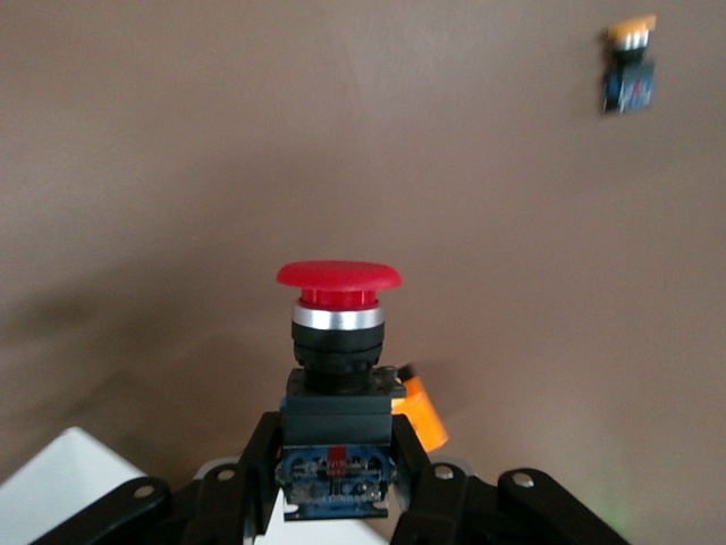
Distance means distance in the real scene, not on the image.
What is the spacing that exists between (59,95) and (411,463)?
0.46 metres

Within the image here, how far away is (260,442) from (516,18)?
0.45 m

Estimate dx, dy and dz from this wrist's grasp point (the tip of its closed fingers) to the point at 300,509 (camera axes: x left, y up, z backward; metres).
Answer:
(0.010, -0.016, 0.024)

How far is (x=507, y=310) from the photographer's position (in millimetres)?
525

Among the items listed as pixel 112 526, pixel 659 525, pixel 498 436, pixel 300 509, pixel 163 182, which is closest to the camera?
pixel 112 526

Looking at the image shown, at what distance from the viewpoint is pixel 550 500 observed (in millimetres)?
101

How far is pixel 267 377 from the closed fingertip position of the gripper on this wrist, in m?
0.38

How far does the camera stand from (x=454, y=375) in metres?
0.55

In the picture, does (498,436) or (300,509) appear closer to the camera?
(300,509)

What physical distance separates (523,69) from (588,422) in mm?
463

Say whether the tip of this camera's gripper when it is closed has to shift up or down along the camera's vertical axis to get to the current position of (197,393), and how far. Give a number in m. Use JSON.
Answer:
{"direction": "down", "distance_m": 0.083}

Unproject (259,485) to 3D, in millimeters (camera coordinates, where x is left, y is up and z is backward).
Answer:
(30, -59, -122)

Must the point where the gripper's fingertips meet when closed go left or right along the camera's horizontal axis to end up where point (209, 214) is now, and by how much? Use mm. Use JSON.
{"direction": "left", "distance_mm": 151}

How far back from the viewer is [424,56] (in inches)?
16.58

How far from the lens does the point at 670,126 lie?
1.534 ft

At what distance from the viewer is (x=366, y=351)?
140 millimetres

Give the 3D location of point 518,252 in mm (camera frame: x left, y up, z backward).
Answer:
(-175, 25, -501)

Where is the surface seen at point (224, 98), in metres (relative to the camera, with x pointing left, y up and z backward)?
(0.135, 0.168, -0.417)

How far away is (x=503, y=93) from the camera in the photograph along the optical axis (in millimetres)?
440

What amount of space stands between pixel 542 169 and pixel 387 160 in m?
0.17

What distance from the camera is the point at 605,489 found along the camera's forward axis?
2.116 ft

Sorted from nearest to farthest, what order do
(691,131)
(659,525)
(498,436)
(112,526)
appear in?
(112,526) < (691,131) < (498,436) < (659,525)

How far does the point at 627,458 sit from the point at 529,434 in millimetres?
166

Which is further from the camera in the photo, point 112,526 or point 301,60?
point 301,60

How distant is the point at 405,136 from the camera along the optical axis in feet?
1.46

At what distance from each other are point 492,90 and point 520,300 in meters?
0.24

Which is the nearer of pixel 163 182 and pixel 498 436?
pixel 163 182
